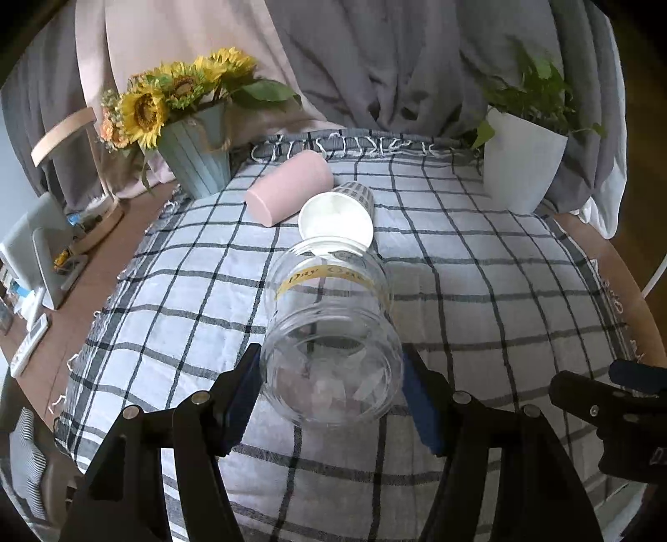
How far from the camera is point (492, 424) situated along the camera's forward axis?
5.8cm

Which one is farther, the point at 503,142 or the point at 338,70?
the point at 338,70

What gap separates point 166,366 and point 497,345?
1.009ft

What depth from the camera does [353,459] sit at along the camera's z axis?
145mm

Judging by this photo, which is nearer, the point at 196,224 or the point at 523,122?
the point at 523,122

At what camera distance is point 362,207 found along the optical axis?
0.226 m

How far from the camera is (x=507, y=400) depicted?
15.5cm

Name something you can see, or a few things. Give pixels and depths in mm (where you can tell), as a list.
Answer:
- white paper cup [338, 212]: 234 mm
- pink cup [287, 191]: 303 mm
- white plant pot [522, 162]: 263 mm
- clear plastic cup [329, 333]
- checked tablecloth [479, 292]: 229 mm

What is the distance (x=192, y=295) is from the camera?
10.04 inches

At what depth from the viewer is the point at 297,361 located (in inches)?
3.80

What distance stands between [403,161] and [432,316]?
34.6cm

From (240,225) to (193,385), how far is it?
227 millimetres

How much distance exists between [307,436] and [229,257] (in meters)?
0.218

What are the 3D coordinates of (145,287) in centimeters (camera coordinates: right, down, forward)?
(-24.2, 0.5, 27.1)

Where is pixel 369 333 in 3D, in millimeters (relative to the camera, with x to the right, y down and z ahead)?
(14, 19, 94)

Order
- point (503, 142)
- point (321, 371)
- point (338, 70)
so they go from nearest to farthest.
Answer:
point (321, 371), point (503, 142), point (338, 70)

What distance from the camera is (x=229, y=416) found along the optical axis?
66 millimetres

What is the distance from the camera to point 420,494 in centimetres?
12.1
